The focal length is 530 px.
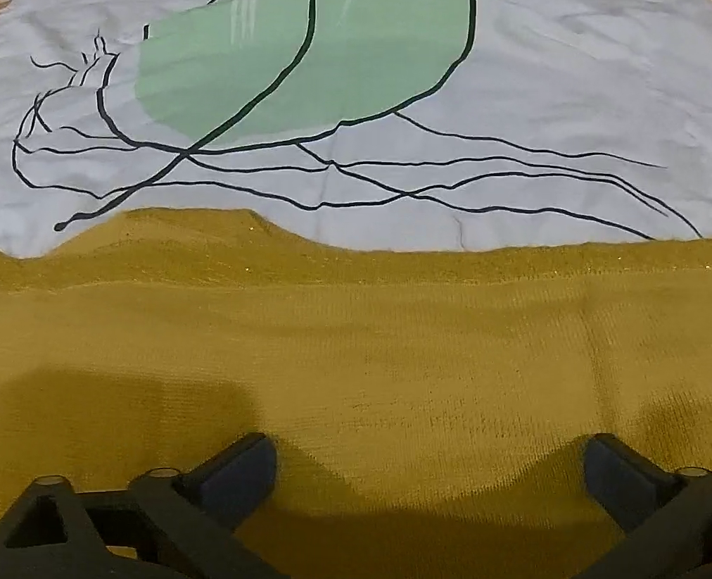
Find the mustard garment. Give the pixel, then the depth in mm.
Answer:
[368,346], 158 mm

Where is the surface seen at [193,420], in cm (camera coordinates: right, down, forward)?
(-4.8, 3.7, 14.5)

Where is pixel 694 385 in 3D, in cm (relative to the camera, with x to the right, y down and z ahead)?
(10.5, 2.9, 13.7)

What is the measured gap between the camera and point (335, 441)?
0.139m

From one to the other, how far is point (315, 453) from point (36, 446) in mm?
93

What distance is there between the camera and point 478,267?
0.571ft

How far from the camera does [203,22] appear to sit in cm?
32.9

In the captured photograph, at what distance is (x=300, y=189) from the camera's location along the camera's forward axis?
0.217 m

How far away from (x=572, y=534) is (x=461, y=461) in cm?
3.6

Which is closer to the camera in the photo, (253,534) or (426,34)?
(253,534)

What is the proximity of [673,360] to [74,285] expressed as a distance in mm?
214

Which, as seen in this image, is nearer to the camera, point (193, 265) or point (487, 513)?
point (487, 513)

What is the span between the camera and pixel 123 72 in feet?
1.001

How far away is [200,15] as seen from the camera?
0.334 m

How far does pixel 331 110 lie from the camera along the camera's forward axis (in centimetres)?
25.7

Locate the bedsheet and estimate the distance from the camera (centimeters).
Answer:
(579,65), 27.6 centimeters

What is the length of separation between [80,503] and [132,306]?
10.2cm

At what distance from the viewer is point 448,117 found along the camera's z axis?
0.810 feet

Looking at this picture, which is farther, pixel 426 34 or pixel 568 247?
pixel 426 34
